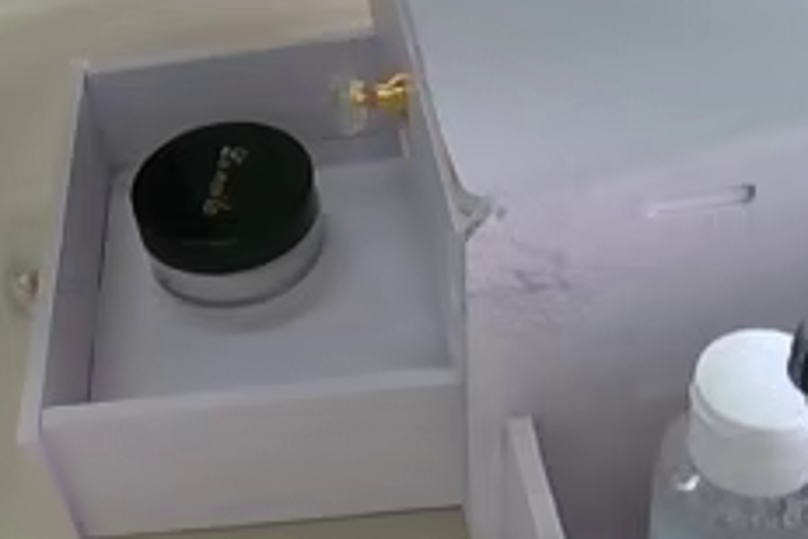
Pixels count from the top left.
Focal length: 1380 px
Hey, how wide's the black compact at (229, 215) (cm)? Number only.
4.9
